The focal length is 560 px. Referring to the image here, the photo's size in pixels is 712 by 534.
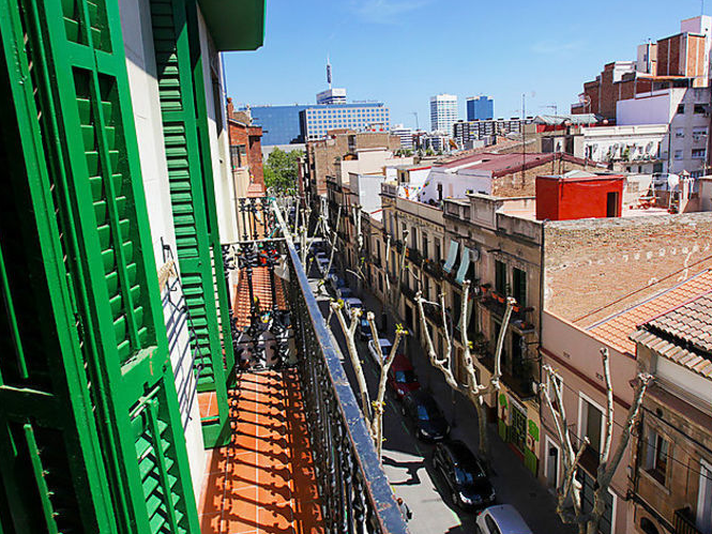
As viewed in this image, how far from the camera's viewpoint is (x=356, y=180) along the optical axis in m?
38.2

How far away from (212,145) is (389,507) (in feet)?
25.1

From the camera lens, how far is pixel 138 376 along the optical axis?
6.71 ft

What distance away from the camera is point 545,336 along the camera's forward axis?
15.8 metres

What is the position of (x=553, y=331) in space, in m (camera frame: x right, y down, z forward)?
(5.43, 1.76, 15.34)

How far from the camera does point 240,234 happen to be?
1781cm

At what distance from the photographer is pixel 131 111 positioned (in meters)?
2.15

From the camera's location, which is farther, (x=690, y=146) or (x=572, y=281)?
(x=690, y=146)

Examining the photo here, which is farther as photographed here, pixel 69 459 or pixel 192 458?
pixel 192 458

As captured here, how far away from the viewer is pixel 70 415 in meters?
1.78

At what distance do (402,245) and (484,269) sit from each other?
944 cm

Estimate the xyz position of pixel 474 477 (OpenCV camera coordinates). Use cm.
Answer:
(333, 589, 1577)

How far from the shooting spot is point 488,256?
19.3 meters

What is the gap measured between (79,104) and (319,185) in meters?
54.2

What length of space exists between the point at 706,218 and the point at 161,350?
1777cm

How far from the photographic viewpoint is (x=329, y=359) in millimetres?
3117

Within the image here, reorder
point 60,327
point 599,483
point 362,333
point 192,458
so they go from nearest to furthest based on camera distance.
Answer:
point 60,327, point 192,458, point 599,483, point 362,333

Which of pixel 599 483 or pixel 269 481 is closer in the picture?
pixel 269 481

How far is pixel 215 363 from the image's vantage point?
5.76 m

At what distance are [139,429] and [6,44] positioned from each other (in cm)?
139

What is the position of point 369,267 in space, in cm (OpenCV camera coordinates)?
(94, -1, 3704)

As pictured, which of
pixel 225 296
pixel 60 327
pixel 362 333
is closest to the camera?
pixel 60 327

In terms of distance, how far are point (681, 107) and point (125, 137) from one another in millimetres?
51062
